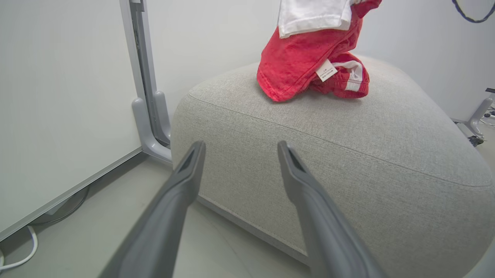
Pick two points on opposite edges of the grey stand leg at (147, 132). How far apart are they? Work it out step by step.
Actual size: about 19.4 cm
Edges: (132, 104), (161, 158)
Size in pixels = sqrt((161 - 132)^2 + (158 - 104)^2) = 61 px
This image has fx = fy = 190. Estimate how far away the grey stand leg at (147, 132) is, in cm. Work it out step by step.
Distance from the camera = focal length * actual size / size in pixels = 190 * 19.4 / 61 = 60.4 cm
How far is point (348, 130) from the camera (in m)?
0.275
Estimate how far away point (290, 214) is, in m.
0.318
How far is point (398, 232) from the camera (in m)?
0.237
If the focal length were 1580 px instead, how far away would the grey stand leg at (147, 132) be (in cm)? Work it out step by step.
Distance from the camera = focal length * actual size / size in pixels = 1580 * 19.4 / 61 = 502.5 cm
